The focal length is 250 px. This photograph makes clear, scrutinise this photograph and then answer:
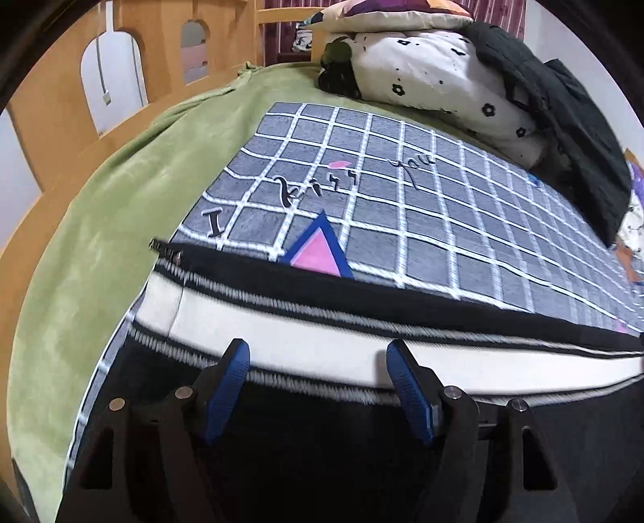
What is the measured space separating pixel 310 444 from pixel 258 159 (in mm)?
240

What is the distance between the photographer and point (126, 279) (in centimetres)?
14.0

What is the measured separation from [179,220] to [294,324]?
5.19 inches

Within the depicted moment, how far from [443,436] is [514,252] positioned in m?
0.207

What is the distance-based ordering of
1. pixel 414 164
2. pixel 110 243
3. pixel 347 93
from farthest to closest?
1. pixel 347 93
2. pixel 414 164
3. pixel 110 243

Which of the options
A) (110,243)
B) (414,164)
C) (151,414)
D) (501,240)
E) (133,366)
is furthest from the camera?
(414,164)

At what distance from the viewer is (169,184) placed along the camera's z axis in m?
0.205

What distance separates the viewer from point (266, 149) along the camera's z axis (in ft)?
0.768

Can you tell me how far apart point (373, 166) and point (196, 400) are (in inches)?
9.61

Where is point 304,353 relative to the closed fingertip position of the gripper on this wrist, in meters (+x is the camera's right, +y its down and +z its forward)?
(-0.007, 0.001, -0.013)

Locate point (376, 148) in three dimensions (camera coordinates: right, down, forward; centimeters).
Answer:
(6.6, -14.8, 24.6)

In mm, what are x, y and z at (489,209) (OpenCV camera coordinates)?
(185, -75, 213)

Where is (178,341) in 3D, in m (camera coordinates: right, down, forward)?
(-0.069, 0.031, 0.107)

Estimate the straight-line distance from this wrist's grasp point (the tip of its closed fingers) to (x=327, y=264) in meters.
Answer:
0.052

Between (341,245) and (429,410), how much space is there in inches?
4.81

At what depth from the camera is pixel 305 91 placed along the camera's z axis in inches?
16.75

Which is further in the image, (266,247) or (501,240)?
(501,240)

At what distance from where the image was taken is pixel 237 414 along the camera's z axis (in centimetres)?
9.8

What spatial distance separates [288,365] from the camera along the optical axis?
0.375ft

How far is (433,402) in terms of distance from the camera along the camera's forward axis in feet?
0.221

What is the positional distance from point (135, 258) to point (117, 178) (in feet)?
0.490

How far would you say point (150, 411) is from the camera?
0.061 metres

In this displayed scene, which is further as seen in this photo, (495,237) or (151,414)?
(495,237)

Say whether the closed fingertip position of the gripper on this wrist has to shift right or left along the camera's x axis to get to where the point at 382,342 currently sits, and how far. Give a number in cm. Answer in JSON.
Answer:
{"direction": "right", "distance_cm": 3.4}

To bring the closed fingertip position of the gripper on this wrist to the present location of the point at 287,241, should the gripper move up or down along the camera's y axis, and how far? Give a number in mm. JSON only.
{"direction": "up", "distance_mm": 61}

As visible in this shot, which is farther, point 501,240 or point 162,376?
point 501,240

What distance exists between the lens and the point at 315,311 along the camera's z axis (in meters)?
0.128
